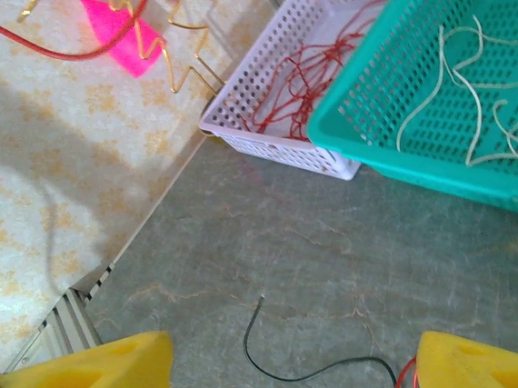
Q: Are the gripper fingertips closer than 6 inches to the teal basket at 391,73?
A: No.
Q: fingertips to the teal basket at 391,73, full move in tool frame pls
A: Right: 4.2 inches, up: 1.7 inches, forward: 13.8 inches.
